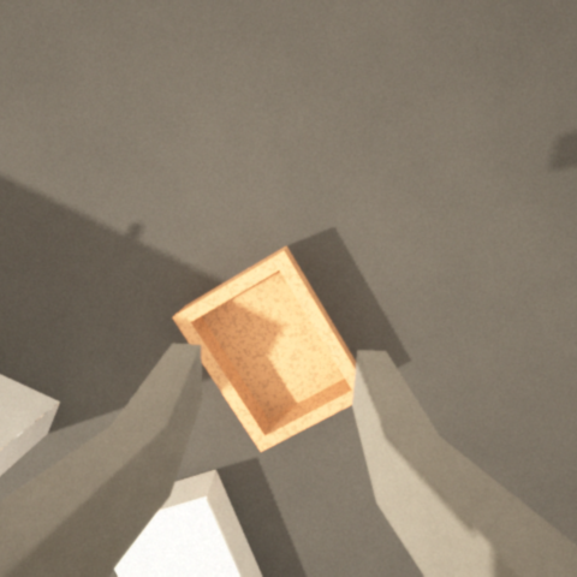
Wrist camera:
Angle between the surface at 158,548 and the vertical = 90 degrees
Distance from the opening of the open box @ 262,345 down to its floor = 1.7 cm
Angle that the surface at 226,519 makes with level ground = 90 degrees
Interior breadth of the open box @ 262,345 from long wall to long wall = 4.8 cm
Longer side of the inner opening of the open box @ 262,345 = 6.6 cm
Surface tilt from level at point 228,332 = 0 degrees
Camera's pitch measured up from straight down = 12 degrees
